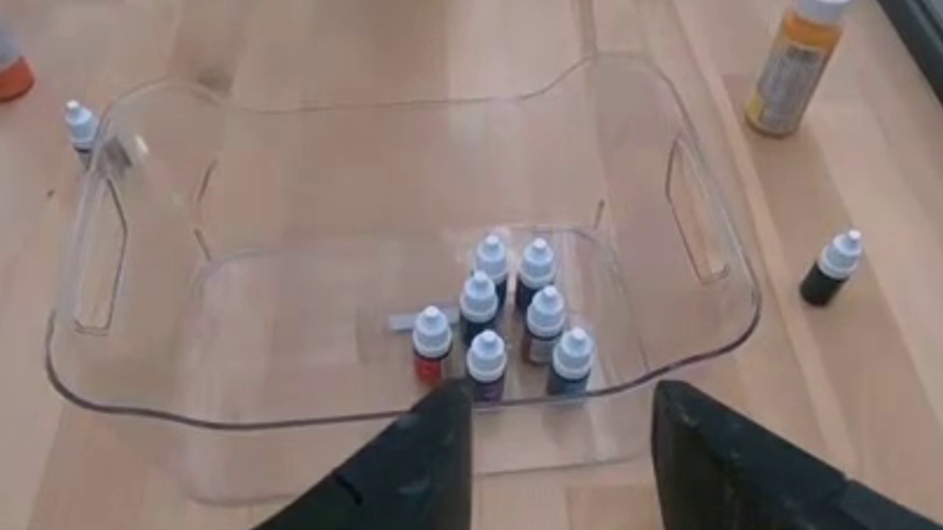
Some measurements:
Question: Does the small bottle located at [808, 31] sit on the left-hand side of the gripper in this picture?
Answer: no

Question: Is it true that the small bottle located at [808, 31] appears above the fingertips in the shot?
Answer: yes

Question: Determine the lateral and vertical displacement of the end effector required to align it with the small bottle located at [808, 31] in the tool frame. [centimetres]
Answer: right 17.3 centimetres / up 5.3 centimetres

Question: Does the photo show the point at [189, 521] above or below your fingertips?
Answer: below

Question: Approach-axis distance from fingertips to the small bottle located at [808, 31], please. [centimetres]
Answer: about 36.6 centimetres

